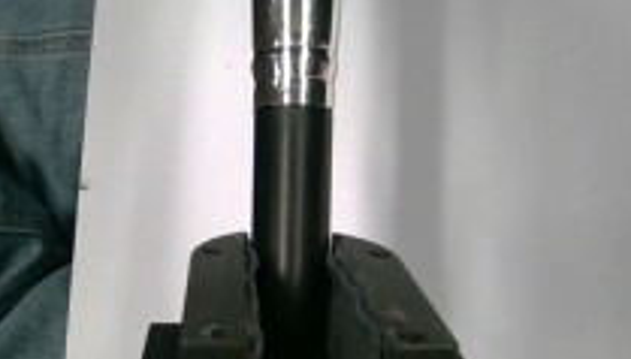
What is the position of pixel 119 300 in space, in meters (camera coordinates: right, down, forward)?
(-0.058, 0.036, 0.186)

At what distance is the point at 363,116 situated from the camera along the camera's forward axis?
20.8 centimetres

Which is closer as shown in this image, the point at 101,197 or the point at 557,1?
the point at 101,197

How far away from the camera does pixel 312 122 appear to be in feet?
0.292

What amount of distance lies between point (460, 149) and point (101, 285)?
114 mm

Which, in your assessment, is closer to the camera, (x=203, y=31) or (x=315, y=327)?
(x=315, y=327)

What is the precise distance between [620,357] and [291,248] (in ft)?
0.437

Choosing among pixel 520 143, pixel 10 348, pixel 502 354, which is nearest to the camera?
pixel 502 354

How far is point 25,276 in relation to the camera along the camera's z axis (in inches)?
11.71

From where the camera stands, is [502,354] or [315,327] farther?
[502,354]

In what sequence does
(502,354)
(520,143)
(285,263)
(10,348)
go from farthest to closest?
(10,348) → (520,143) → (502,354) → (285,263)

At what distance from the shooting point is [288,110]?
8.9cm

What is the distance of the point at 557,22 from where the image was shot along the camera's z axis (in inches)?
8.63

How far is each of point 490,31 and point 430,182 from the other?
54mm

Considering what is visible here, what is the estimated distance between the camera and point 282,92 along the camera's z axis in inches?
3.49

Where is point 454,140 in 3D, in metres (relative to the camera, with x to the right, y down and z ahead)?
(0.040, -0.011, 0.206)

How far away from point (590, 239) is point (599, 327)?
0.97 inches

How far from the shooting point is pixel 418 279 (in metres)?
0.191

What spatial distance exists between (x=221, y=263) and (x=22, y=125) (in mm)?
258

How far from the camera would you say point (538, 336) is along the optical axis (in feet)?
0.613

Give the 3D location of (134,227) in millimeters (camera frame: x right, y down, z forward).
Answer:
(-55, 15, 194)

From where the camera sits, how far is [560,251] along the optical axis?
0.640 ft
